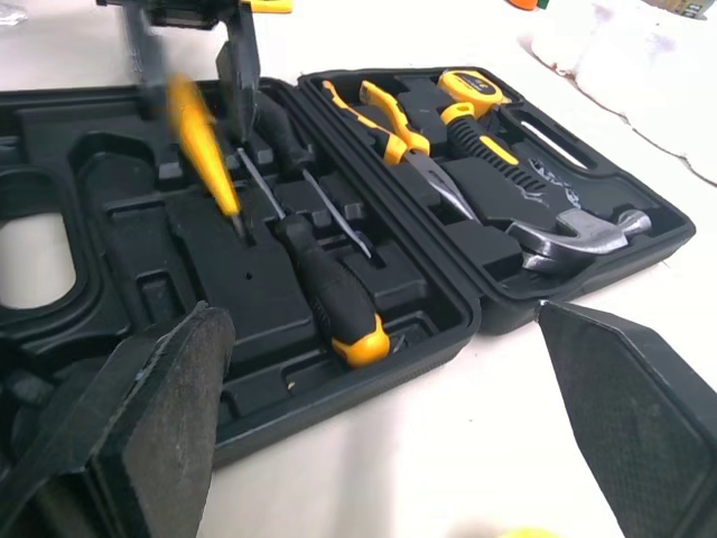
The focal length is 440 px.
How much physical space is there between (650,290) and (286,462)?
0.796 feet

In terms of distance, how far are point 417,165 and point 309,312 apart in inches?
5.14

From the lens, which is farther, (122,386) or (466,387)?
(466,387)

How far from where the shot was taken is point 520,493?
0.168 meters

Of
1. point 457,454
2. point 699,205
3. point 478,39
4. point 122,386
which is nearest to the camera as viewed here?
point 122,386

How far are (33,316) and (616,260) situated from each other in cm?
27.0

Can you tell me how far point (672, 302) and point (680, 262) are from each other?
5.0 cm

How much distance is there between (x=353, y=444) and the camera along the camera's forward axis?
17.0cm

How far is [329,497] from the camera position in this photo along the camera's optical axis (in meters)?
0.154

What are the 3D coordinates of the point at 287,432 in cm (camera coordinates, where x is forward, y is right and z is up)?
(15.1, -2.5, -5.6)

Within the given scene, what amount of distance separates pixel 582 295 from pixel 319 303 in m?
0.154

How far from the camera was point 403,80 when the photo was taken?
34.9 cm

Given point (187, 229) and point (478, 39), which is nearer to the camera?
point (187, 229)

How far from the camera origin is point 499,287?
7.98 inches

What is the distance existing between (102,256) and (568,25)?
535 mm

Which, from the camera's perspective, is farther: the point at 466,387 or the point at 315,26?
the point at 315,26

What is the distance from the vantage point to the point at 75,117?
243 mm

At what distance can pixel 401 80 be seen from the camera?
34.8 cm

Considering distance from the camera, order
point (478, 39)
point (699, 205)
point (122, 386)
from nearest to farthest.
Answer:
point (122, 386), point (699, 205), point (478, 39)

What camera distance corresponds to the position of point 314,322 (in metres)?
0.185

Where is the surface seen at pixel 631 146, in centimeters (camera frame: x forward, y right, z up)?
(41.7, 26.1, 11.9)

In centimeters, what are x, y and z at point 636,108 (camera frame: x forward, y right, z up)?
(44.1, 28.3, 16.5)

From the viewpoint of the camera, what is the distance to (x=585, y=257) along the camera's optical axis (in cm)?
24.1
